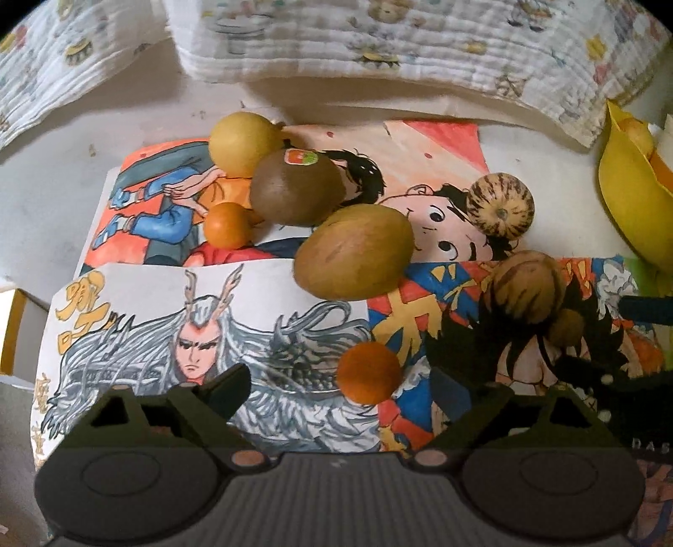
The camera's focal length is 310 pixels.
more distant: the small orange fruit seen at (x=368, y=371) or the small round brown fruit seen at (x=501, y=205) = small round brown fruit
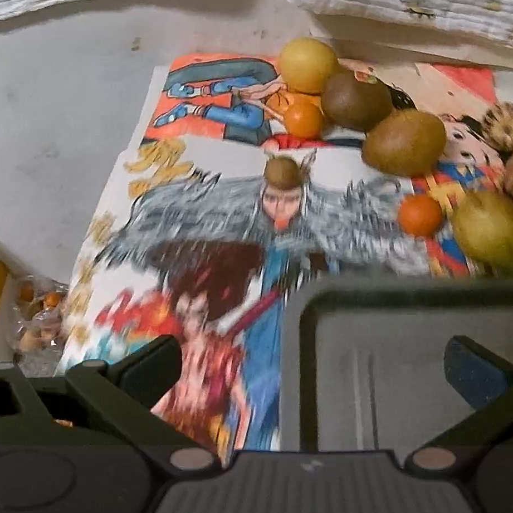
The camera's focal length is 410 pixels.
more distant: the glossy little orange seen at (x=419, y=210) or the metal tray seen at (x=363, y=343) = glossy little orange
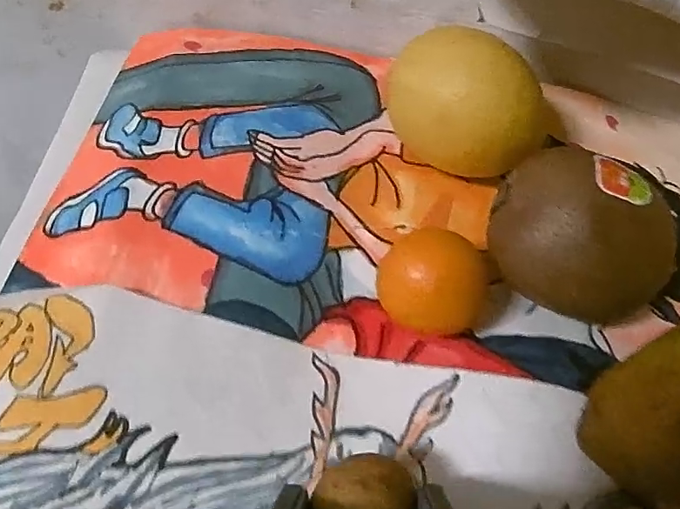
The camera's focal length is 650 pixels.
more distant: the glossy little orange seen at (x=434, y=278) or the small round brown fruit seen at (x=366, y=494) = glossy little orange
